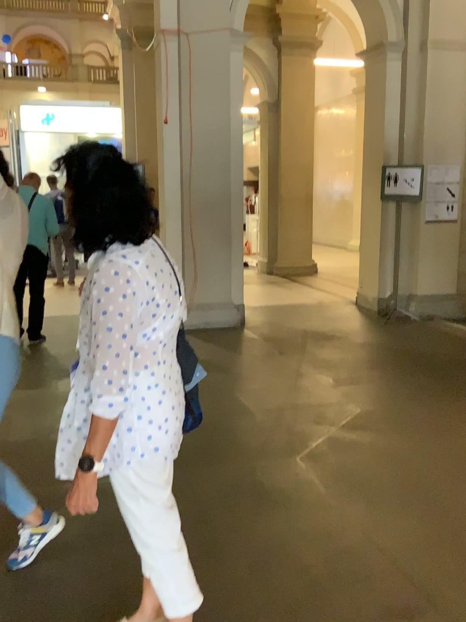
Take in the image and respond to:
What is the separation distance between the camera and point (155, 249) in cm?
190

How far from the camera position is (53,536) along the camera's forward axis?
2.97 m

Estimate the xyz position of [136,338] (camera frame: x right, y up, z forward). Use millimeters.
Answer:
(-258, -73, 1817)

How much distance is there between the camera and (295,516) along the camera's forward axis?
315cm

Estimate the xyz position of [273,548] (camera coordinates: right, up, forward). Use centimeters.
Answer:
(17, -101, 287)

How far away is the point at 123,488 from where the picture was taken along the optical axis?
193 centimetres

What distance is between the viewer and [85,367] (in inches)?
70.6

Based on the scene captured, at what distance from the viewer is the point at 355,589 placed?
2549mm

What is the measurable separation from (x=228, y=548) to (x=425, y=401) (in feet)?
7.81

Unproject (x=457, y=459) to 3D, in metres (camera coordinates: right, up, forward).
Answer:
(1.26, -0.83, 3.79)

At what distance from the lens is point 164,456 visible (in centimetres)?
195

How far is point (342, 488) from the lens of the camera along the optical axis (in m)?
3.45

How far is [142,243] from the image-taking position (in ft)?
6.08
